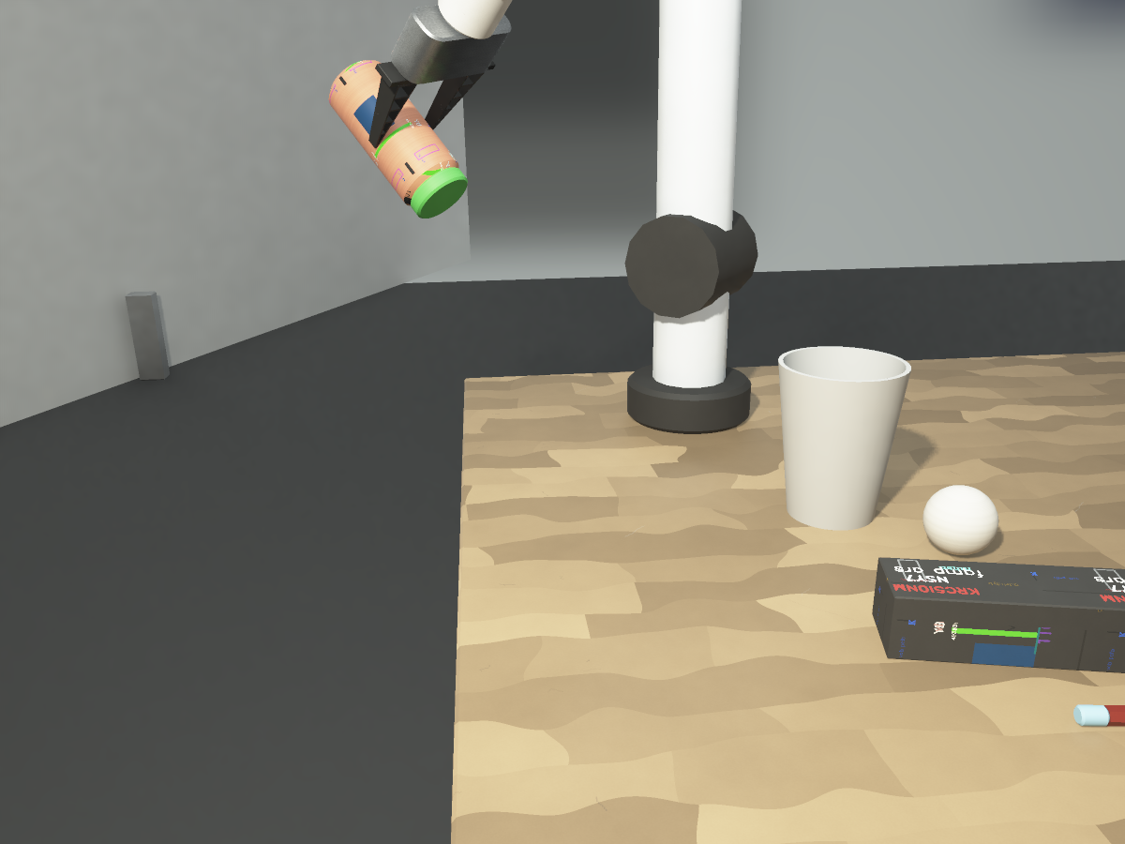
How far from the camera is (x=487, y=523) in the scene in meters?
0.62

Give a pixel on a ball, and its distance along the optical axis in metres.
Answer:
(960,519), 0.543 metres

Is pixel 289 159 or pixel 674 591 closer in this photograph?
pixel 674 591

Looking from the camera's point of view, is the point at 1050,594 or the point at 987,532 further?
the point at 987,532

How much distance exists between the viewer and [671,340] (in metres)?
0.77

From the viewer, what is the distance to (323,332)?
3846 millimetres

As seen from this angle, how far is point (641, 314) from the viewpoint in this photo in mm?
4070

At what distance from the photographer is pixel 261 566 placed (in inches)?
76.08

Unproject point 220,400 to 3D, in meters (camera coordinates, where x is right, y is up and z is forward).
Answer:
(-1.118, 0.069, 2.996)

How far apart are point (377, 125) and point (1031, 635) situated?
67.7cm

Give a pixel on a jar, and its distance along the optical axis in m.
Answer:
(401,144), 0.859 m

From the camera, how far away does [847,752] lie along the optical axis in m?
0.40

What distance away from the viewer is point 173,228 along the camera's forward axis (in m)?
3.33

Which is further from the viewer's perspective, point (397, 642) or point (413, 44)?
point (397, 642)

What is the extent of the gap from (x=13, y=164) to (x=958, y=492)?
2983mm

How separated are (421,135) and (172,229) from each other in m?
2.80

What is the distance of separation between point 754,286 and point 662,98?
4.02 meters

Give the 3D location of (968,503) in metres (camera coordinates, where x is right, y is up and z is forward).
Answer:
(0.242, -0.048, 0.545)

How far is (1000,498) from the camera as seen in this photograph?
2.107 ft
